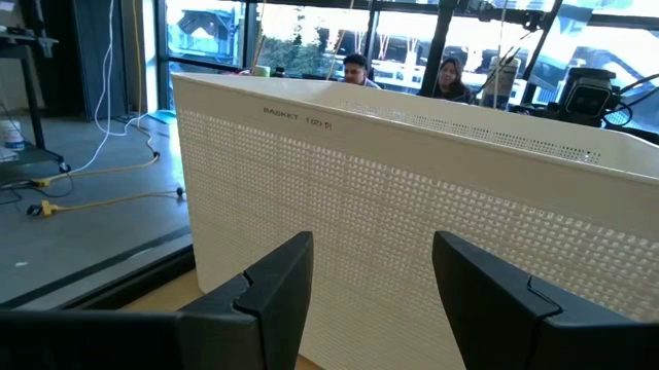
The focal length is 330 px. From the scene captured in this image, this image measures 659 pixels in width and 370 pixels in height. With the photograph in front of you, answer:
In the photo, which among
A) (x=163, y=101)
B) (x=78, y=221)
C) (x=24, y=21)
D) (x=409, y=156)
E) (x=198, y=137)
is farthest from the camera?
(x=163, y=101)

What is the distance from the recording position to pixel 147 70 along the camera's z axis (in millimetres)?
3920

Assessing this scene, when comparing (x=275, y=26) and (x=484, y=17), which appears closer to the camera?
(x=484, y=17)

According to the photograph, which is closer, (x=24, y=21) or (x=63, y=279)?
(x=63, y=279)

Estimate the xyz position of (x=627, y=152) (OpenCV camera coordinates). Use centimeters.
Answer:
(24.2, -2.9, 27.0)

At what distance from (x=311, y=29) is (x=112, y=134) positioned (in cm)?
236.3

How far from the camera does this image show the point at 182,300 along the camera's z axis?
333 millimetres

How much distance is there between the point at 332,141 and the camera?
7.22 inches

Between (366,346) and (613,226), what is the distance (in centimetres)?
14.8

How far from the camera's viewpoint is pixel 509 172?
0.142 m

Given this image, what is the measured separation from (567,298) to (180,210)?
7.968 ft

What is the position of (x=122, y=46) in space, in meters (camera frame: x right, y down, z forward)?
(-2.357, -1.585, 3.694)

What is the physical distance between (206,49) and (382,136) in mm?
4287

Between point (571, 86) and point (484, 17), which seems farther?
point (484, 17)

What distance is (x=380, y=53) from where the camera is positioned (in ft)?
10.562

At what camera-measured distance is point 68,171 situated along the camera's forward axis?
2500 mm

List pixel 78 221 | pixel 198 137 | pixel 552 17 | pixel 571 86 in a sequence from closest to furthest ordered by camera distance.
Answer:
pixel 198 137 → pixel 571 86 → pixel 552 17 → pixel 78 221

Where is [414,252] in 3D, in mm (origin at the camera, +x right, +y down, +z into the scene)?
(43, 34, 177)

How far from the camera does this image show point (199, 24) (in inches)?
150.40

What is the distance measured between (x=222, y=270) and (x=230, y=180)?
0.082 meters

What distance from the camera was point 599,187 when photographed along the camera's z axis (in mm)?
127

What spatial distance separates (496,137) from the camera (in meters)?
0.353

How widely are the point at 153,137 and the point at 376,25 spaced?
8.573 ft
